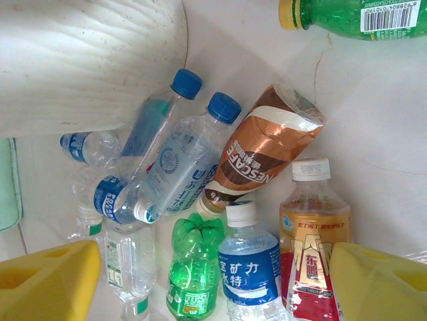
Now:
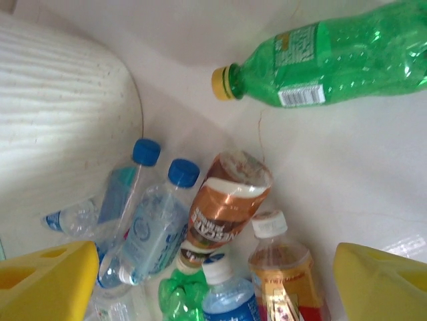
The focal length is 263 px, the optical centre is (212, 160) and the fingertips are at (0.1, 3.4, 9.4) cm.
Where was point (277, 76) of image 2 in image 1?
out of view
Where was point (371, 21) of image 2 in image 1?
out of view
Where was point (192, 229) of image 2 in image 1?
[224, 165]
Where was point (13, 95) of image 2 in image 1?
out of view
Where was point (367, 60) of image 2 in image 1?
out of view
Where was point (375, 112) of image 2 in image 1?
out of view
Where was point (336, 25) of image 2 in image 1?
out of view
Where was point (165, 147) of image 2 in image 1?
[207, 84]
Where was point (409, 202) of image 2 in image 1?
out of view
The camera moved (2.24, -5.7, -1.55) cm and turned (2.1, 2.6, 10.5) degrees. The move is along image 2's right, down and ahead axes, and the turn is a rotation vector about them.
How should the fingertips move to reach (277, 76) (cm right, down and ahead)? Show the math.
Match in image 1: out of view, so can't triangulate
Depth ~ 18.9 cm
Right of the camera = (x - centre x) * depth / focal length = (277 - 212) * 18.9 / 263 = 4.7 cm
Down from the camera = (y - centre y) * depth / focal length = (76 - 160) * 18.9 / 263 = -6.0 cm
From the fingertips = (right, down, depth) - fingertips = (4.7, -6.0, 18.9) - (0.1, 3.4, 9.4) = (4.6, -9.4, 9.5) cm
Would the fingertips close on that exact spot? no
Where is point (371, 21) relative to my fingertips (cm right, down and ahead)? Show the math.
Match in image 1: out of view, so can't triangulate
Depth ~ 15.9 cm
Right of the camera = (x - centre x) * depth / focal length = (371 - 212) * 15.9 / 263 = 9.6 cm
Down from the camera = (y - centre y) * depth / focal length = (21 - 160) * 15.9 / 263 = -8.4 cm
From the fingertips = (right, down, depth) - fingertips = (9.6, -8.4, 15.9) - (0.1, 3.4, 9.4) = (9.5, -11.8, 6.5) cm
Would the fingertips close on that exact spot? no
